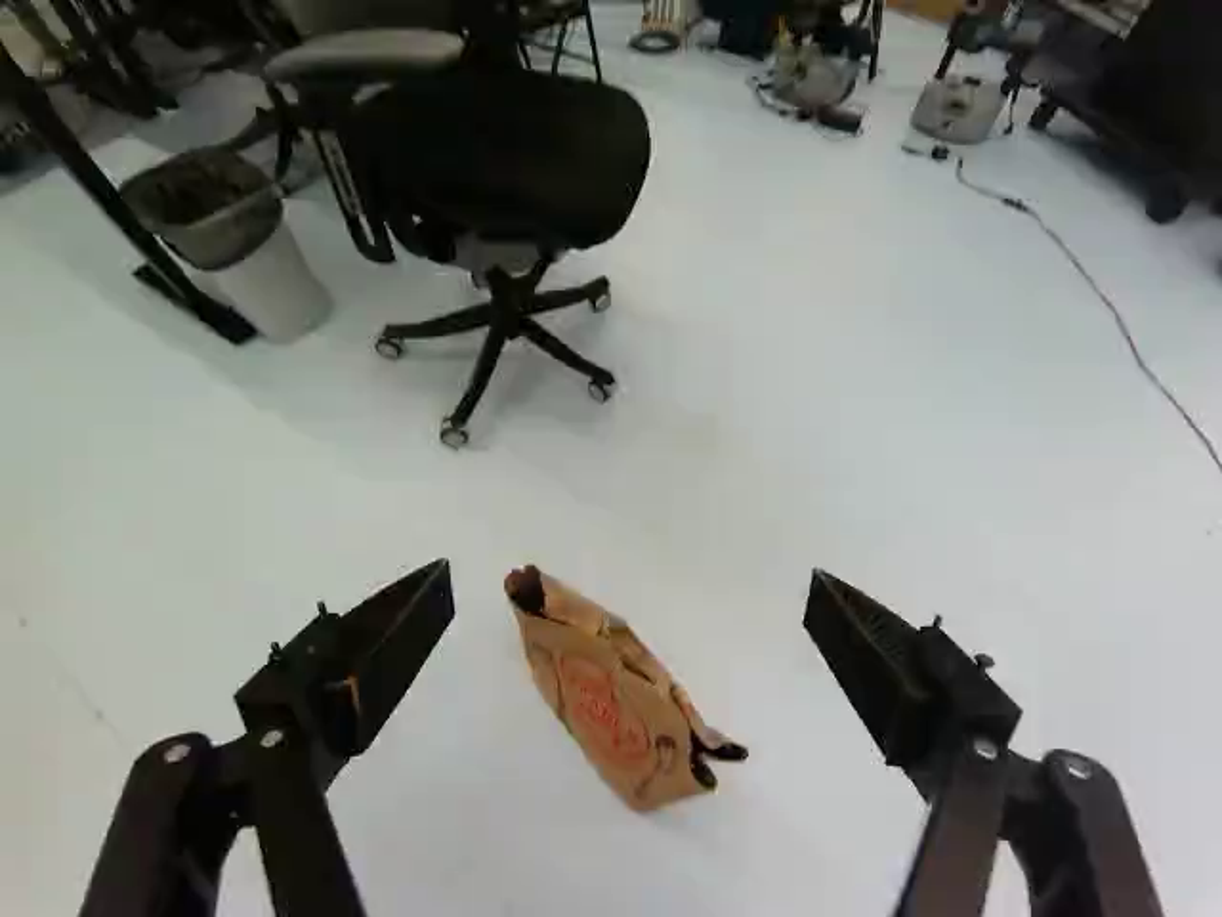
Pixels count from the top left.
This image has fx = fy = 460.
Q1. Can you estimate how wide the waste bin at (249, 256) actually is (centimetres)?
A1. 24.1

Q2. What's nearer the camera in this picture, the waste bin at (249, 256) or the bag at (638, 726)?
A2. bag

